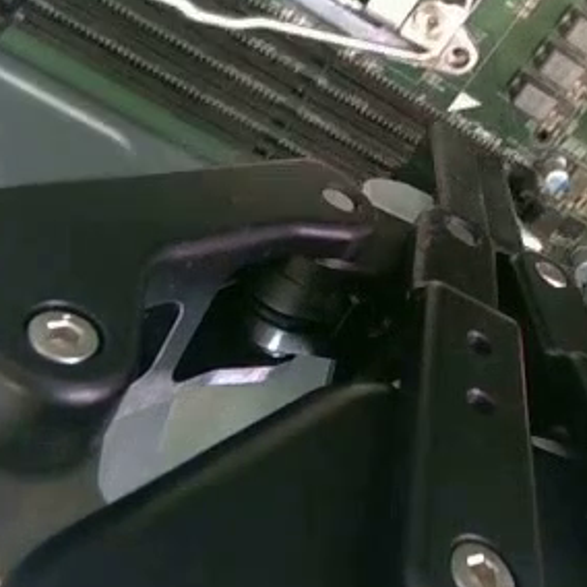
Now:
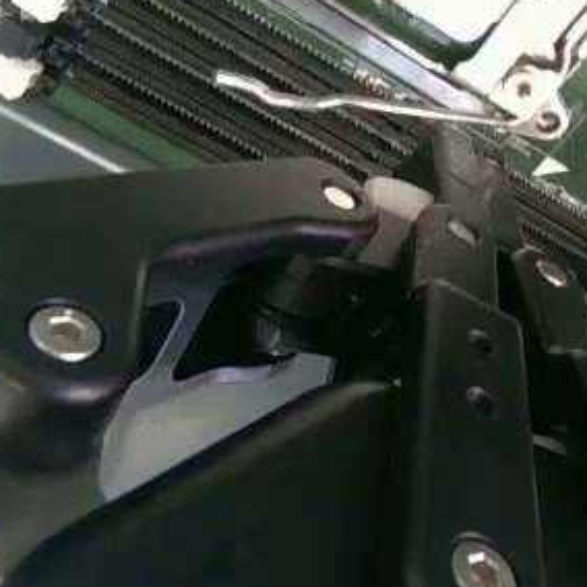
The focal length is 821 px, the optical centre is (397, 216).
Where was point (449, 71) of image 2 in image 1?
[363, 6]
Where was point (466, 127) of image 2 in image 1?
[381, 62]
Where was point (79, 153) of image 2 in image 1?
[29, 92]
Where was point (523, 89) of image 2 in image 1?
[432, 24]
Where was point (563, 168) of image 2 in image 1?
[475, 103]
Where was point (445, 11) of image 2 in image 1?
out of view
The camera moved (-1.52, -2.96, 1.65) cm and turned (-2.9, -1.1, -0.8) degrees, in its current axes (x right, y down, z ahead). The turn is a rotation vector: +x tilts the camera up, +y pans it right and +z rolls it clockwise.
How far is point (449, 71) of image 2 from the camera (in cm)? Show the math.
Same point in image 1: (363, 6)
Lens distortion: small
With the camera's turn undone = (363, 6) rotated by (2.9, 1.1, 0.8) degrees = (382, -39)
Disparity in y = -39 - 71 = -110 px
Pixels from centre = -39 - 216 = -255 px
Depth = (focal length * move down - pixels from centre * move ahead) / disparity = (821 * (-2.96) - (-255) * 1.65) / (-110) = (-2430.16 - (-420.75)) / (-110) = -2009.41 / (-110) = 18.3 cm
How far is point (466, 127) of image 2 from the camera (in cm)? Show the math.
Same point in image 1: (381, 62)
Lens distortion: small
With the camera's turn undone = (381, 62) rotated by (2.9, 1.1, 0.8) degrees = (399, 18)
Disparity in y = 18 - 127 = -109 px
Pixels from centre = 18 - 216 = -198 px
Depth = (focal length * move down - pixels from centre * move ahead) / disparity = (821 * (-2.96) - (-198) * 1.65) / (-109) = (-2430.16 - (-326.7)) / (-109) = -2103.46 / (-109) = 19.3 cm
